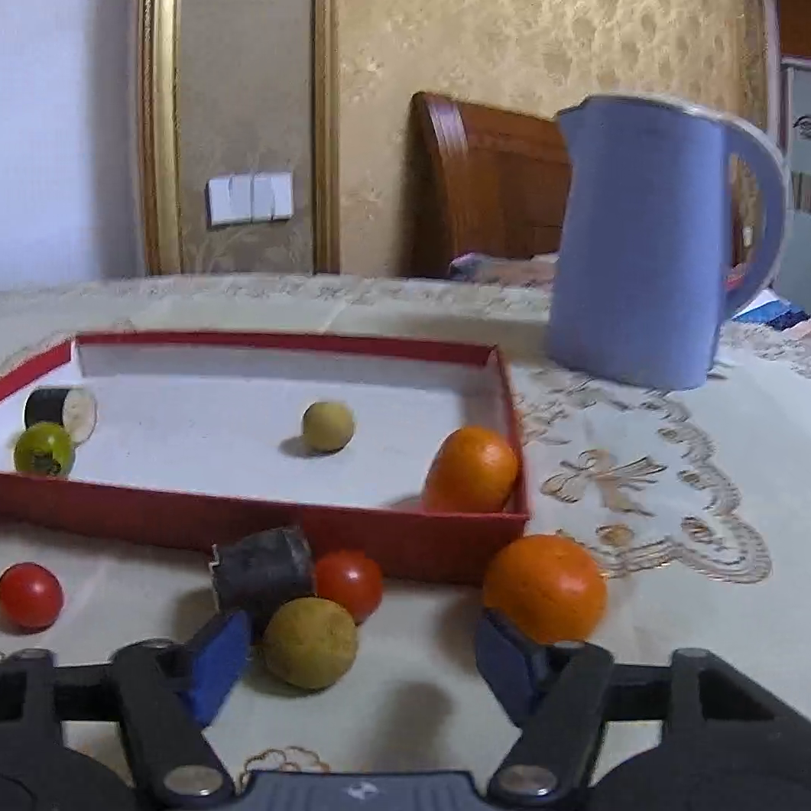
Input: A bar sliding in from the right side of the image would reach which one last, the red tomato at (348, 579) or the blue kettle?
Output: The red tomato.
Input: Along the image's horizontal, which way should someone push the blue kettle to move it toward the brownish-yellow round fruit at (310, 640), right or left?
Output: Left.
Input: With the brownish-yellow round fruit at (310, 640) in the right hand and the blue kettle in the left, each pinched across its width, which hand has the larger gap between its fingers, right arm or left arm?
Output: Left arm.
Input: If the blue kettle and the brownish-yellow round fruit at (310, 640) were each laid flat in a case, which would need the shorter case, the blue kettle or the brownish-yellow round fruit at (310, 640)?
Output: The brownish-yellow round fruit.
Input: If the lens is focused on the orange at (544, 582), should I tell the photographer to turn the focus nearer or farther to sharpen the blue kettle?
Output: Farther.
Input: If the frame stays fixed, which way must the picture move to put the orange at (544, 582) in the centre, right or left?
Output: Left.
